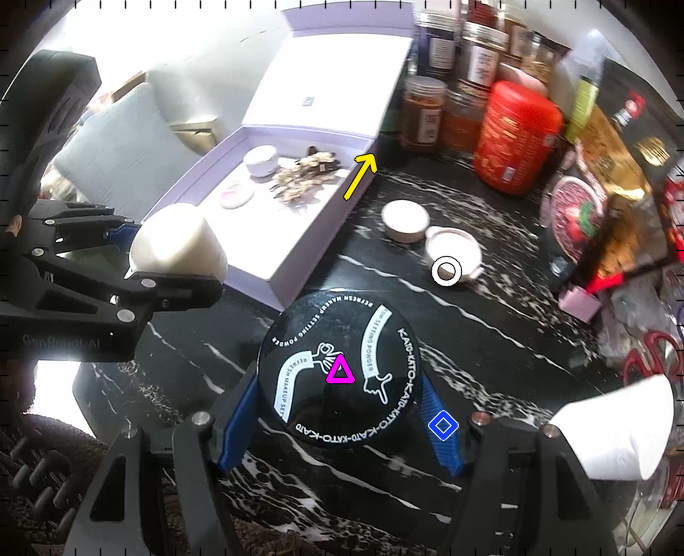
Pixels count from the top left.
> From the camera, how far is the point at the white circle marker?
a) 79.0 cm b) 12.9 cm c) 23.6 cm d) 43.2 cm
c
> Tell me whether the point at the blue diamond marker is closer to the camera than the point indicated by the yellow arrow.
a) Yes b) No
a
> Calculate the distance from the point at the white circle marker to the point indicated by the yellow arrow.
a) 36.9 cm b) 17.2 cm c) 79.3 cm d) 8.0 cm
b
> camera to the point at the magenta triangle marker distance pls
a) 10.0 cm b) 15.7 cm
a
